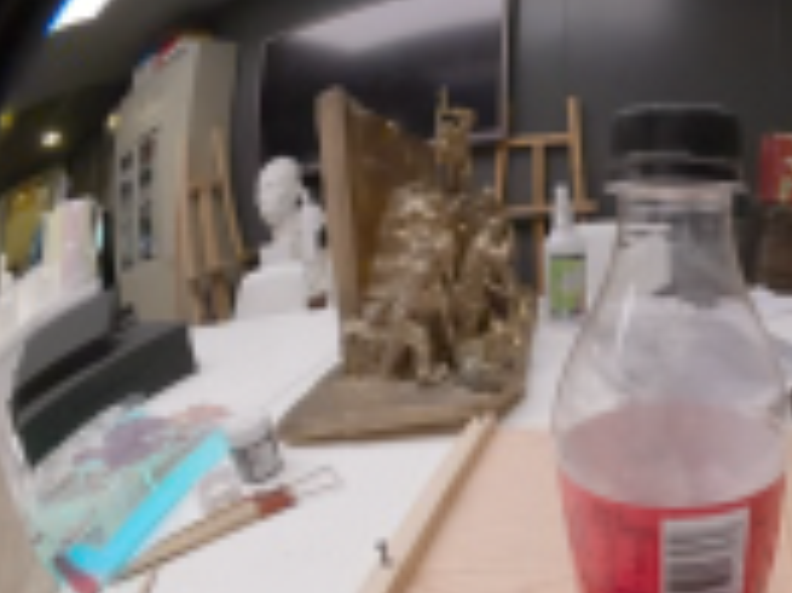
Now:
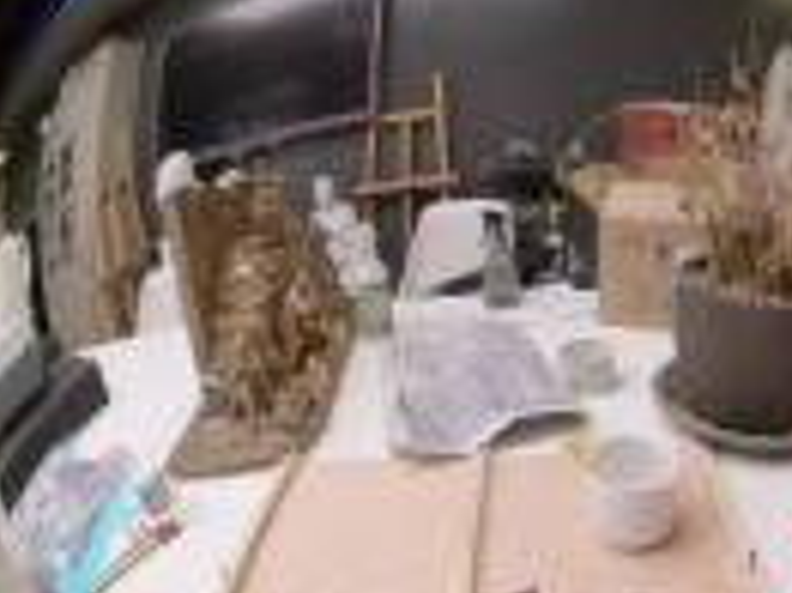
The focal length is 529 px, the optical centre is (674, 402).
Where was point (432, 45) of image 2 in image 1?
[561, 70]
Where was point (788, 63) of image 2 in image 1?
out of view
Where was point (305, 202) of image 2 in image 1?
hidden
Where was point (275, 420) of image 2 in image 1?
[460, 374]
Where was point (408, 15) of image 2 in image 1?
[533, 37]
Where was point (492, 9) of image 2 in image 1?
[622, 36]
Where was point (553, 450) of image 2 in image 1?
out of view
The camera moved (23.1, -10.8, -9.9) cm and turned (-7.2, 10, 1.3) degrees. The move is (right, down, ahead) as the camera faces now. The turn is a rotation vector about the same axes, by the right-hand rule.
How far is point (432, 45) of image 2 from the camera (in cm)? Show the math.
In image 1: (561, 70)
Lens distortion: too large to triangulate
Depth by eye ≈ 181.8 cm
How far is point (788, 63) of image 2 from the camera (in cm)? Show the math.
In image 1: out of view, so can't triangulate
Depth by eye ≈ 192.9 cm
